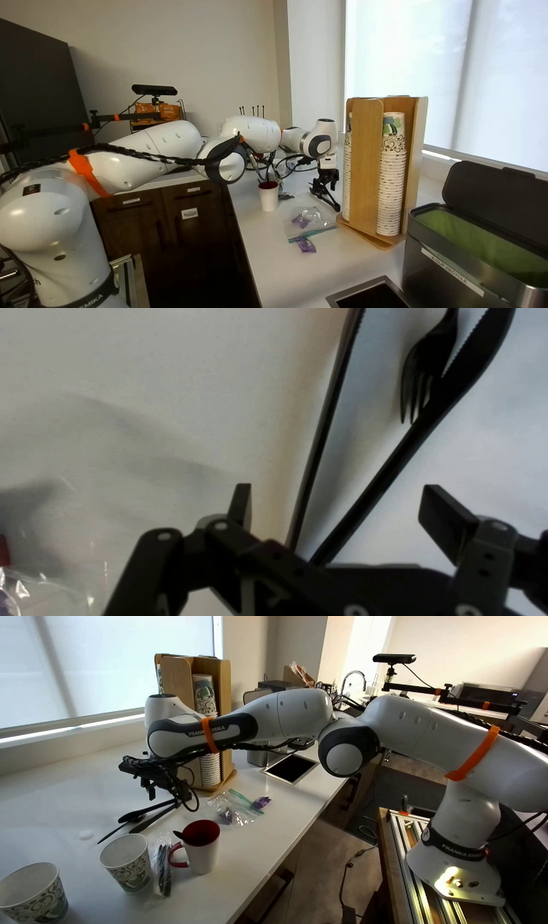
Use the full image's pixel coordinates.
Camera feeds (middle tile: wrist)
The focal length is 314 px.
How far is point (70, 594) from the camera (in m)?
0.199
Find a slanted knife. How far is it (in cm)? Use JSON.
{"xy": [389, 473], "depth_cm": 19.6}
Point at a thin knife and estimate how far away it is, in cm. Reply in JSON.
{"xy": [322, 436], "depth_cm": 18.6}
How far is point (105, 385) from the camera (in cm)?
16.7
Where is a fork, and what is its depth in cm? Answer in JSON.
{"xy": [431, 354], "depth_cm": 17.7}
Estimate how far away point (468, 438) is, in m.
0.197
